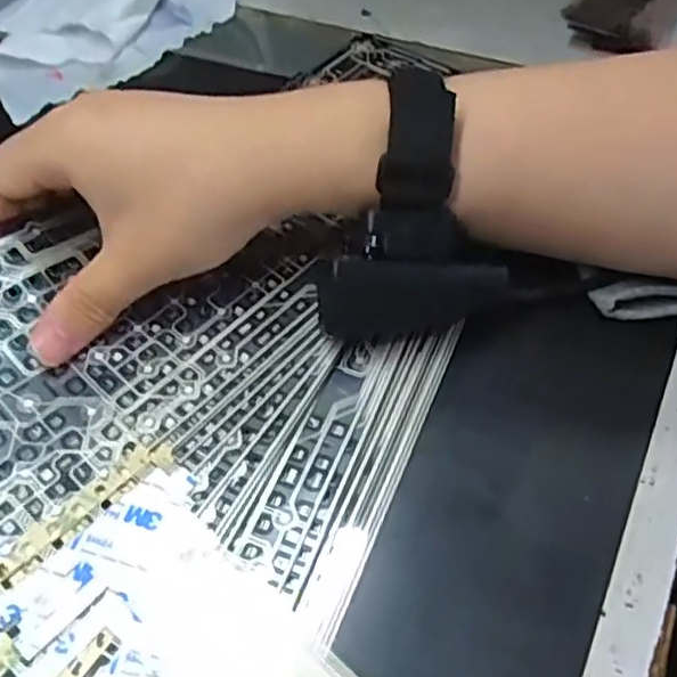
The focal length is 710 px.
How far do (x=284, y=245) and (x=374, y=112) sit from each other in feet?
0.26

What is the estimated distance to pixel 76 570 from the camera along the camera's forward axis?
231mm

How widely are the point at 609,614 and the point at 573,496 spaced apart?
0.04 meters

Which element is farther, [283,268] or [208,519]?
[283,268]

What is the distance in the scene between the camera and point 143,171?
0.855 feet

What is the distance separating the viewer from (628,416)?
0.27 metres

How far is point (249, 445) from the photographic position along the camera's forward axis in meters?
0.26

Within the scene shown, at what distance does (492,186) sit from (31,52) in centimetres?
31.6

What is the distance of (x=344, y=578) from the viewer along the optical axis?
230 mm

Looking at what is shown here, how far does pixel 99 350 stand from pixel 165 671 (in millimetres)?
125

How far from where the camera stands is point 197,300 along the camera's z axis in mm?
297

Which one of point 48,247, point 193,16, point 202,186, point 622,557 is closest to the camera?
point 622,557

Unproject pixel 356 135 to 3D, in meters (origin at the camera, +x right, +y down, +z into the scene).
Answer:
(0.006, -0.073, 0.253)

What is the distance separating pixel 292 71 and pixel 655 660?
0.34m

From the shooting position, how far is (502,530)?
0.24 meters

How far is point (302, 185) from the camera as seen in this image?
0.850 feet

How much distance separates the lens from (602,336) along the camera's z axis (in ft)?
0.94

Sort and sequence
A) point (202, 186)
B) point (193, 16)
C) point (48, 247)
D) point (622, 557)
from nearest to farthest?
point (622, 557)
point (202, 186)
point (48, 247)
point (193, 16)

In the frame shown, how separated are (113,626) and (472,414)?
140mm

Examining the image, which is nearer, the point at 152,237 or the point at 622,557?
the point at 622,557

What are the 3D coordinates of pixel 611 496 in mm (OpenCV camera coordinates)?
(94, 54, 248)

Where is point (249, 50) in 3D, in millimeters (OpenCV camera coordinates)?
(-54, -174, 426)

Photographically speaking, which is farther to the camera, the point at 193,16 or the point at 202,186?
the point at 193,16
